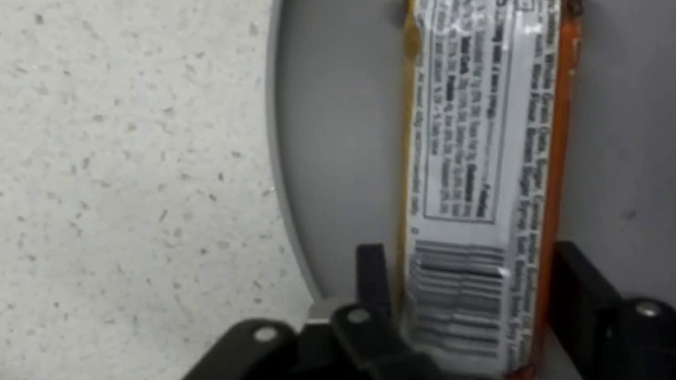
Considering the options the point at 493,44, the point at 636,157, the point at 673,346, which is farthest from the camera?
the point at 636,157

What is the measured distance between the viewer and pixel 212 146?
194 millimetres

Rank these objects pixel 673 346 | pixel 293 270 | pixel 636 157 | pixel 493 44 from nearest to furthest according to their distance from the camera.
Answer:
1. pixel 673 346
2. pixel 493 44
3. pixel 636 157
4. pixel 293 270

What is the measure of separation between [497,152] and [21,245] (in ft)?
0.531

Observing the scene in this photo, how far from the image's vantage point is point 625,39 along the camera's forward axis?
0.167 meters

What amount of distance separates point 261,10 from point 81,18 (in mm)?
57

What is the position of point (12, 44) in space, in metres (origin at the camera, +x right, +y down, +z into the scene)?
(-0.102, -0.045, 0.199)

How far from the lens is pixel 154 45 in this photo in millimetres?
191

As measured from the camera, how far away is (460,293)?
152 millimetres

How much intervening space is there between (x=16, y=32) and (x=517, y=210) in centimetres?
16.1

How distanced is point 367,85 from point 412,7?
0.029 m

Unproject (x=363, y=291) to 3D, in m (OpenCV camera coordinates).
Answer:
(0.006, 0.023, 0.140)

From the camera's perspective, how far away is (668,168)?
17.1 cm

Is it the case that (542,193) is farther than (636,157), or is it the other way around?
(636,157)

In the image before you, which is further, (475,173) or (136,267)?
(136,267)

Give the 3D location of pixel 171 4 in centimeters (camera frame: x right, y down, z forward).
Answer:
(-4.9, -5.5, 18.8)

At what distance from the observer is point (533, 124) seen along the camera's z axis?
145 millimetres

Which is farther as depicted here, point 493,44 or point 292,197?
point 292,197

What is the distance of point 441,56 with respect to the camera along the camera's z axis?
0.148m

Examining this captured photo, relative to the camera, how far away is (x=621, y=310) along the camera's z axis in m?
0.126

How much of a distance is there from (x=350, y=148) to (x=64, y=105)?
0.094m

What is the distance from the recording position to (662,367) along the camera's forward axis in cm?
9.7

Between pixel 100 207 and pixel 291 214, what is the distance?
7.0 centimetres
